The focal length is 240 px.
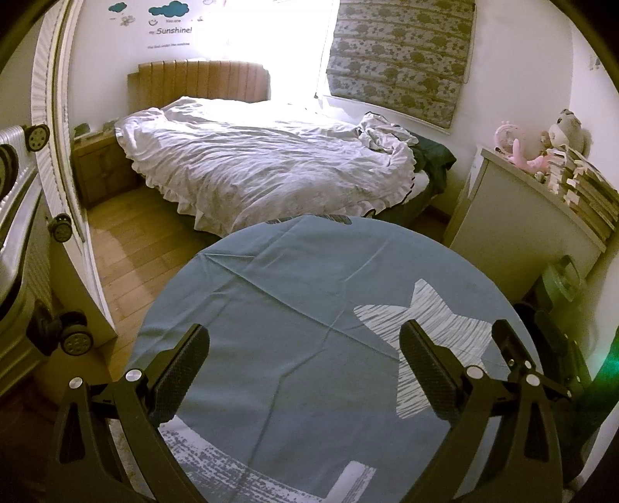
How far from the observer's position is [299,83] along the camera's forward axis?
2063 millimetres

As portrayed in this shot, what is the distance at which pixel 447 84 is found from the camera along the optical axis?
3.996 feet

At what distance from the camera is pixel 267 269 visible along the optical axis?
0.30 metres

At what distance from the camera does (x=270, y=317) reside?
25.3cm

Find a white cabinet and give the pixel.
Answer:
(519, 219)

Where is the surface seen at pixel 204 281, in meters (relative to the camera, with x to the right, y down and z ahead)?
(-0.120, 0.027, 0.267)

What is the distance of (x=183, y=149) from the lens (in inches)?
39.06

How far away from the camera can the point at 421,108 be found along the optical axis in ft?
4.80

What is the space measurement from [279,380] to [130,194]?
193.1 centimetres

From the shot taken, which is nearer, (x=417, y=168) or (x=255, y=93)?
(x=417, y=168)

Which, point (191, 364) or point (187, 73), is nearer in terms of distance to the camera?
point (191, 364)

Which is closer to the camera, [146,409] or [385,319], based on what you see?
[146,409]

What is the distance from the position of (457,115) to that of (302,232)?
1834mm

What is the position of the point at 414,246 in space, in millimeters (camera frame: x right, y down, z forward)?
(200, -22, 400)

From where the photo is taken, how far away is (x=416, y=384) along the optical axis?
0.21 meters

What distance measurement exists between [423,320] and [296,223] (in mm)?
243

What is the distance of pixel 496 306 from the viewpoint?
30.9 cm

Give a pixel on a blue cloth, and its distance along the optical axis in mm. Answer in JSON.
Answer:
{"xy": [278, 294], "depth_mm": 278}

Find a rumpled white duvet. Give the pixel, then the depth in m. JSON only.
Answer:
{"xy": [262, 166], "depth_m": 0.756}

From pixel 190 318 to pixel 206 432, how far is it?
12.0 centimetres
